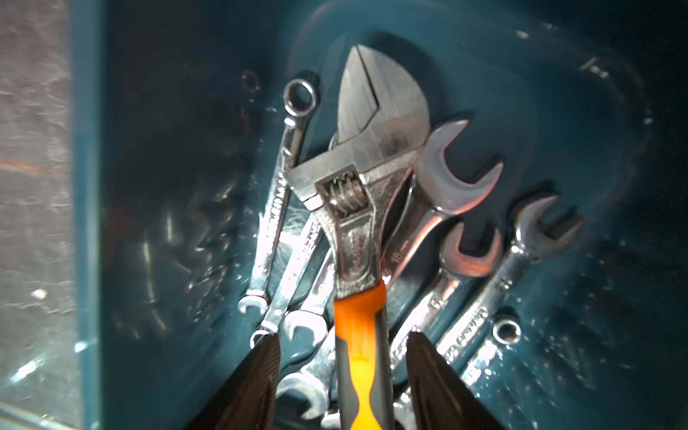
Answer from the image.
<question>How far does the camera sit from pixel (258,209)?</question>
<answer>11.3 cm</answer>
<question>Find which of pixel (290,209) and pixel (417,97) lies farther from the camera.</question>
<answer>pixel (290,209)</answer>
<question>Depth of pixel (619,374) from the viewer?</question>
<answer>7.9 cm</answer>
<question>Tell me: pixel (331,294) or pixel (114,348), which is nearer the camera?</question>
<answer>pixel (114,348)</answer>
